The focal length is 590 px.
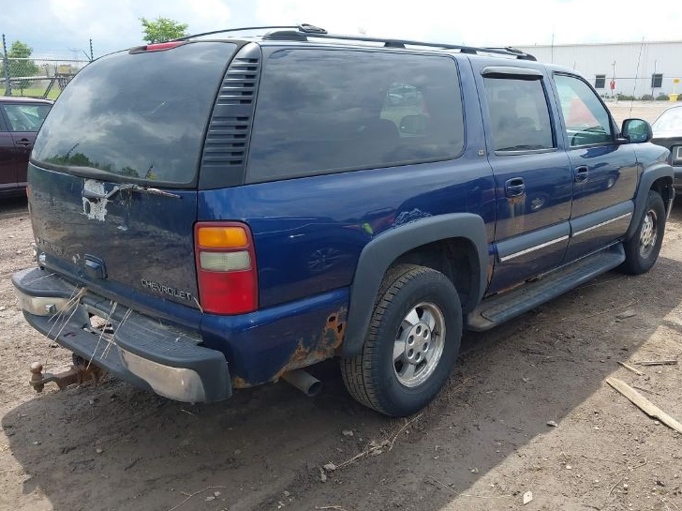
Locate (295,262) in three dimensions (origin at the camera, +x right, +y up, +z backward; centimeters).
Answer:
(-19, -3, -246)

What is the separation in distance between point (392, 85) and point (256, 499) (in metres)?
2.09

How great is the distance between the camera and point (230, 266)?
7.69ft

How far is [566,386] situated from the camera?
356 cm

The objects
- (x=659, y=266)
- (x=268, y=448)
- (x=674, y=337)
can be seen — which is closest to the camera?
(x=268, y=448)

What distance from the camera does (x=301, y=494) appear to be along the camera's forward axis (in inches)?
106

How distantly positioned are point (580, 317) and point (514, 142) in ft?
5.49

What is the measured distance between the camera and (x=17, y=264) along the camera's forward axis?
5.98 meters

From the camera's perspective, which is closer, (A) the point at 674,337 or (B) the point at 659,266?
(A) the point at 674,337

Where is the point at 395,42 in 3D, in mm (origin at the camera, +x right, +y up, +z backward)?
(300, 1164, -3201)

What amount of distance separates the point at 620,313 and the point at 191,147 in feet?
12.2

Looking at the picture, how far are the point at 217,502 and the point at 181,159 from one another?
4.88 ft

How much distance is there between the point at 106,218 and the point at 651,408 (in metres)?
3.06

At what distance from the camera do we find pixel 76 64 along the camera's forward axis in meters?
18.1

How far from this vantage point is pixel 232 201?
233cm

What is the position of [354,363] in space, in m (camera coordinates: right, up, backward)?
(0.07, -0.53, -2.92)

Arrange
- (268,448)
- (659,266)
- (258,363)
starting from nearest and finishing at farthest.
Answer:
(258,363) < (268,448) < (659,266)

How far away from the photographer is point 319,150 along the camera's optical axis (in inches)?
103

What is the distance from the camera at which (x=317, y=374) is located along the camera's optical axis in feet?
12.1

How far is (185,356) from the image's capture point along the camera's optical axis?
7.79ft

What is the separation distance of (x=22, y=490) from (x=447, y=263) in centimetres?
240

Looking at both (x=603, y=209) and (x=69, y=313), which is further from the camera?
(x=603, y=209)

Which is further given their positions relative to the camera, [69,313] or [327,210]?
[69,313]
